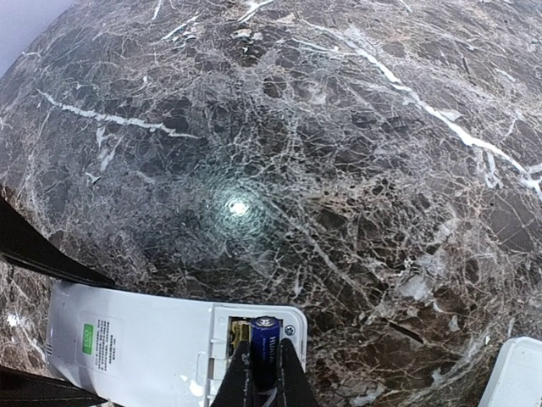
excess range of point (69, 153) relative to the purple battery near (265, 335) (cm): 10
true distance point (494, 189) to the purple battery near (265, 335) (cm): 13
estimated 3D distance, point (188, 236) to point (404, 142) (cm): 12
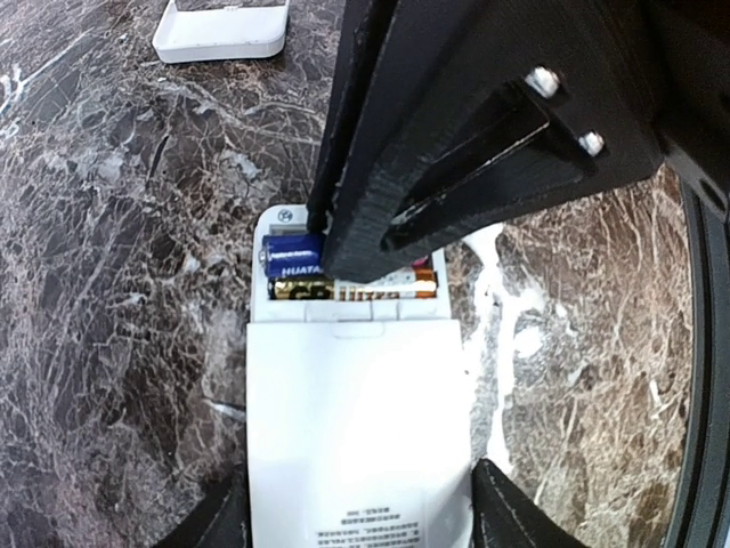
true distance point (405, 209) to the remote control near (356, 424) (cm): 5
estimated 3D distance, point (146, 348) to point (269, 480) (cm): 5
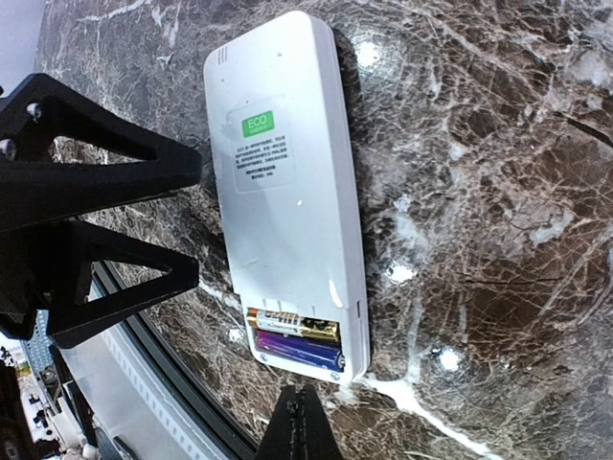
true distance point (191, 261) to the purple battery near (298, 353) (cm): 7
estimated 3D distance, point (555, 425) to point (279, 271) (cm): 12
